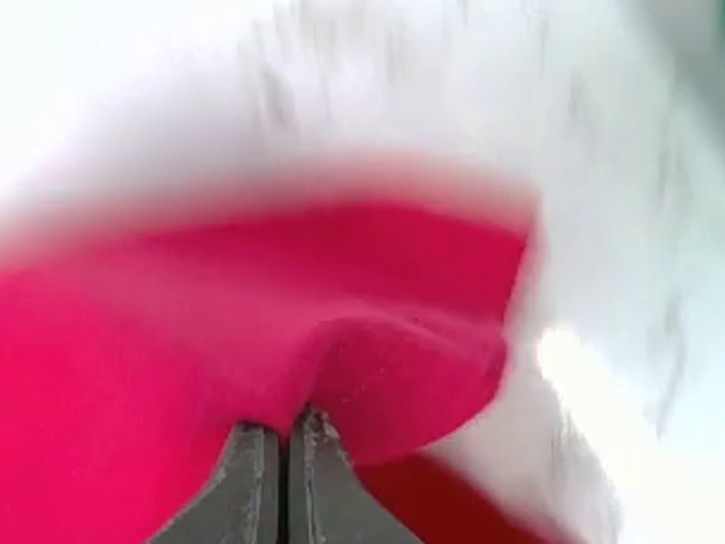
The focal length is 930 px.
The estimated depth of the spot at pixel (723, 15) from the camera is 0.28 m.
The spot at pixel (250, 504) sits 0.10 m from the camera.
From where the picture was taken, the spot at pixel (205, 504) is about 0.10 m away.
The estimated distance from the spot at pixel (664, 274) to the spot at pixel (250, 504) is 0.21 m.
From where the picture was taken, the spot at pixel (664, 274) is about 0.28 m away.
Relative to the camera, the spot at pixel (607, 414) sits at a depth of 0.28 m.
The 3D distance between the spot at pixel (597, 293) and the spot at pixel (607, 414) comes to 0.04 m.
